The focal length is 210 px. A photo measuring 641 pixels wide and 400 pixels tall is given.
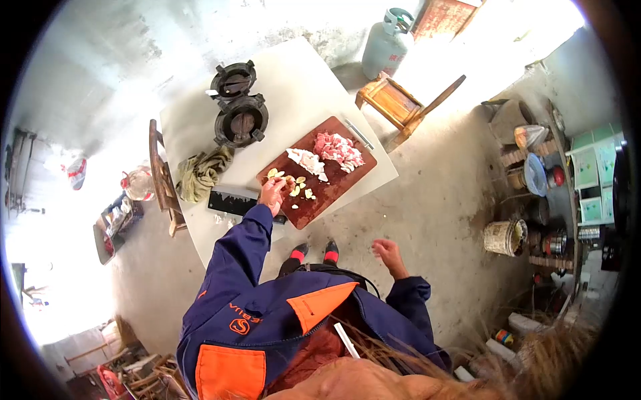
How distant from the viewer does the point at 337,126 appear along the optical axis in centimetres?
71.0

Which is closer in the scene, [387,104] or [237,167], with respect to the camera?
[237,167]

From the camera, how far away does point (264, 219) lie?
50.1cm

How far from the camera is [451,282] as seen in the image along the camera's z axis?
1317 millimetres

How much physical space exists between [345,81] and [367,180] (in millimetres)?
1291

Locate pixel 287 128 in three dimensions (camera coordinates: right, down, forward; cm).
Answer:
(-10.3, -23.2, 69.9)

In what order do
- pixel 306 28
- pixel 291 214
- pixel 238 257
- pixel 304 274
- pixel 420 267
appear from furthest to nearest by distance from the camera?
pixel 420 267 > pixel 306 28 > pixel 291 214 > pixel 238 257 > pixel 304 274

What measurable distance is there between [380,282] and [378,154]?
96.5 centimetres

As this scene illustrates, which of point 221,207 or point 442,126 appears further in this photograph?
point 442,126

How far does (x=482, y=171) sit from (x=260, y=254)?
1.959 m

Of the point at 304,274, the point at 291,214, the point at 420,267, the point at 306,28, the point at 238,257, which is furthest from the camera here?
the point at 420,267

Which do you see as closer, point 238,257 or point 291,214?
point 238,257

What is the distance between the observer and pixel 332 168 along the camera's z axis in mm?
678

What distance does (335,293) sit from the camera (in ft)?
0.794

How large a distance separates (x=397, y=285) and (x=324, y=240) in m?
0.877

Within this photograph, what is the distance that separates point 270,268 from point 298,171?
0.846 meters

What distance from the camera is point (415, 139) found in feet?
4.625

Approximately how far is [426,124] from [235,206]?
1.503m

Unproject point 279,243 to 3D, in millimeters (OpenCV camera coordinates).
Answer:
(-253, 333, 1362)

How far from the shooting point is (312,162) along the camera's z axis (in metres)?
0.657

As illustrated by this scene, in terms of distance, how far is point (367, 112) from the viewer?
1.497m

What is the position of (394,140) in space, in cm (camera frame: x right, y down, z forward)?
(50.2, -34.7, 122.6)

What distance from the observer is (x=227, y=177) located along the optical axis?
2.274ft
